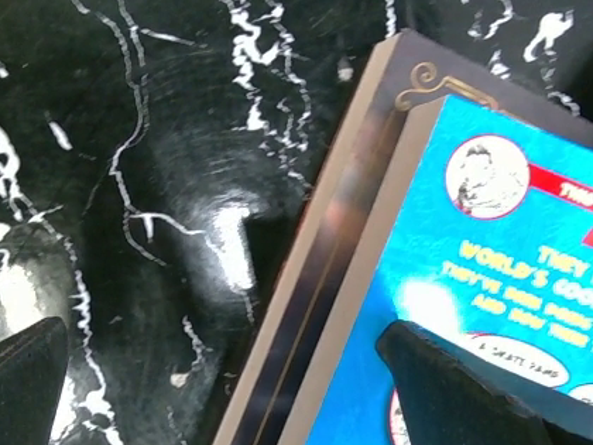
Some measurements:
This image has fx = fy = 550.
Operator: Imagine someone sliding the blue book near (517, 242) over to the dark book near (411, 72). Right or left, in the image?
Robot: Left
Operator: If the dark book near (411, 72) is your reference, is the blue book near (517, 242) up or down in this image?
Robot: Down
